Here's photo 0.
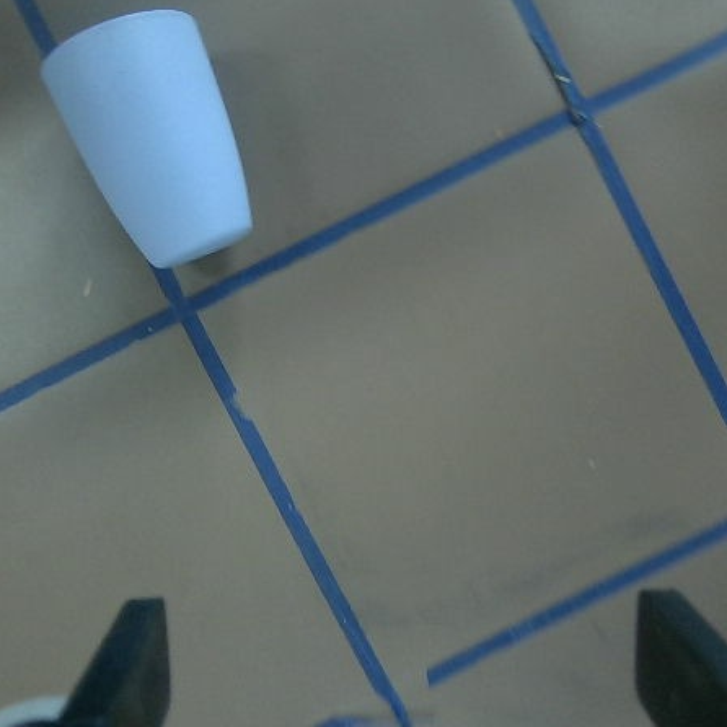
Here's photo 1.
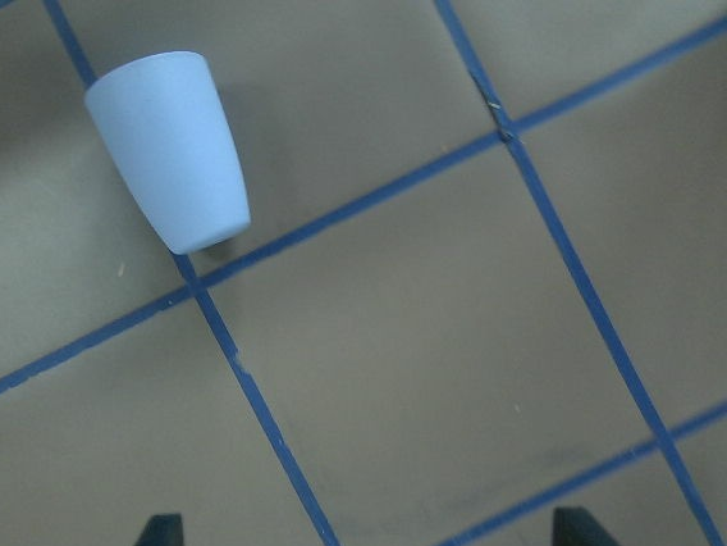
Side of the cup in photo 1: left.
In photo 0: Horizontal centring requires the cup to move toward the right.
